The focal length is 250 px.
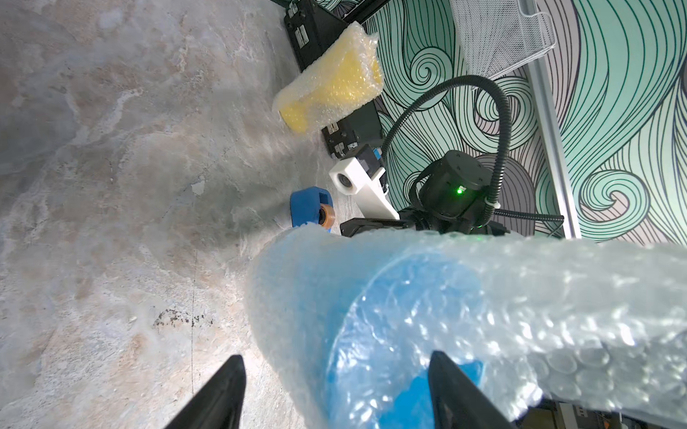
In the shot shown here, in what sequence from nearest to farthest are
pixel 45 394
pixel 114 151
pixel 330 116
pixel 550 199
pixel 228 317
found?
1. pixel 45 394
2. pixel 114 151
3. pixel 228 317
4. pixel 330 116
5. pixel 550 199

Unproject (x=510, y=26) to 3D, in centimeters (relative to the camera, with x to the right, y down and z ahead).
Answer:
(35.7, -37.7, 55.0)

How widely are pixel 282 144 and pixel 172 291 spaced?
10.49 inches

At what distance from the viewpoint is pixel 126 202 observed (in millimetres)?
234

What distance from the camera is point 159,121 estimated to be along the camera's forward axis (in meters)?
0.277

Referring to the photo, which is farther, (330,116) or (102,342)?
(330,116)

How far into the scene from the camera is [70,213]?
20.2cm

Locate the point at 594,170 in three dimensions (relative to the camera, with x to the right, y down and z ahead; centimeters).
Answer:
(58.2, -9.5, 59.4)

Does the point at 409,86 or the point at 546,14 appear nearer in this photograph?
the point at 546,14

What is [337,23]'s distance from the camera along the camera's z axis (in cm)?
57.3

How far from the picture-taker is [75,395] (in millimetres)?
182

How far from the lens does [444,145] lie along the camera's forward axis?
0.725 m

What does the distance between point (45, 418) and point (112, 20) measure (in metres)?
0.348

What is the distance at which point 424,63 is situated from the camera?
69.4 centimetres

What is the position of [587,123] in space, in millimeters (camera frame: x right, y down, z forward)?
(549, -191, 578)

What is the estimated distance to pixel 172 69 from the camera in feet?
0.991

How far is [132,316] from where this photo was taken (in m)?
0.218

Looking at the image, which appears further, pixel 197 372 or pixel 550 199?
pixel 550 199

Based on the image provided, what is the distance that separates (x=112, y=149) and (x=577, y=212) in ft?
2.942

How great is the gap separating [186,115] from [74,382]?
266 mm

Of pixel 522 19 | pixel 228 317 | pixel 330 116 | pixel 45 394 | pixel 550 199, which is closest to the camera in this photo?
pixel 45 394

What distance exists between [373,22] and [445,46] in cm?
21.8

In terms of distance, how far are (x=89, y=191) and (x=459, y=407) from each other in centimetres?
30.7
